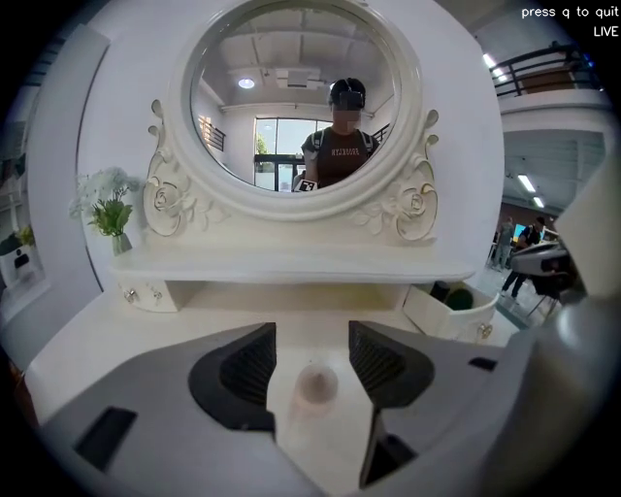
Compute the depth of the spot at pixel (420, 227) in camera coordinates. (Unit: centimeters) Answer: around 29.2 centimetres
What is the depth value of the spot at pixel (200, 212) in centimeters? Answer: around 24.1 centimetres
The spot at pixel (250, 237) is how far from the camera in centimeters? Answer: around 26.8 centimetres
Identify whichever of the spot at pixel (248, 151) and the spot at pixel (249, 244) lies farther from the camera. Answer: the spot at pixel (248, 151)
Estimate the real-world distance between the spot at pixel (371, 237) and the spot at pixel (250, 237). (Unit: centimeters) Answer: around 24.6 centimetres
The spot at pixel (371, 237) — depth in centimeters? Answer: around 29.1 centimetres
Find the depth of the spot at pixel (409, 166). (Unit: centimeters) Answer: around 23.7 centimetres
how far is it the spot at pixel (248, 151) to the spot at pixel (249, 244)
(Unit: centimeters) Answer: around 495.8 centimetres
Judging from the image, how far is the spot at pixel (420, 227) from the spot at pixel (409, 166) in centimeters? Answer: around 14.1 centimetres
